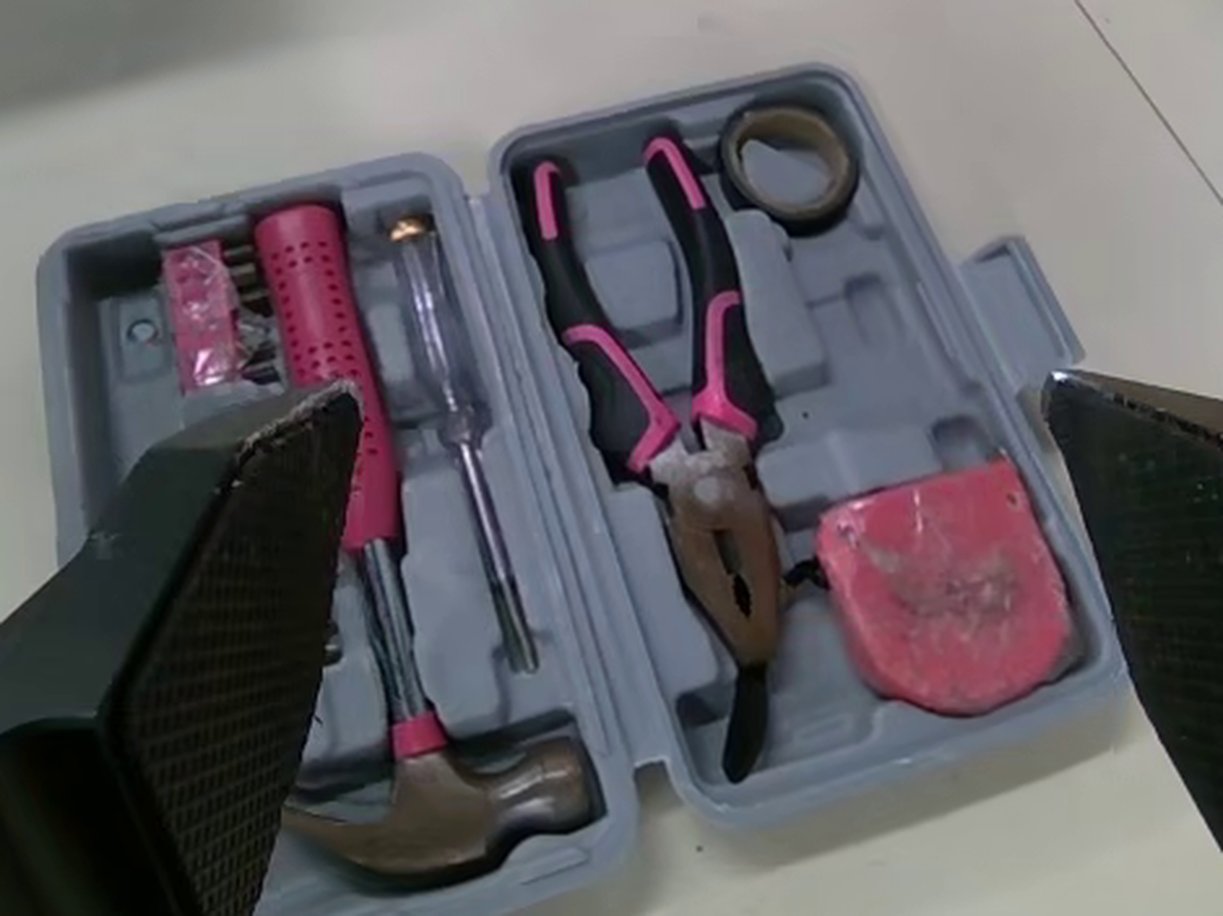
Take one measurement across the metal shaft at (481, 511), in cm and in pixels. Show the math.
Real span ≈ 13.0 cm
Opposite edges: (409, 220), (521, 670)
Span in the image = √((521 − 409)² + (670 − 220)²) = 464 px
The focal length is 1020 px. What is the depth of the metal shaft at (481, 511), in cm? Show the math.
Distance = focal length × real span / span in the image = 1020 × 13.0 / 464 = 28.6 cm
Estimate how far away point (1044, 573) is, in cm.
25.4
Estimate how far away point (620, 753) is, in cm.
23.5
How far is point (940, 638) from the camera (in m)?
0.245
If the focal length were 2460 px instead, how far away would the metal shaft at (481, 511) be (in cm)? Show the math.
Distance = focal length × real span / span in the image = 2460 × 13.0 / 464 = 68.9 cm
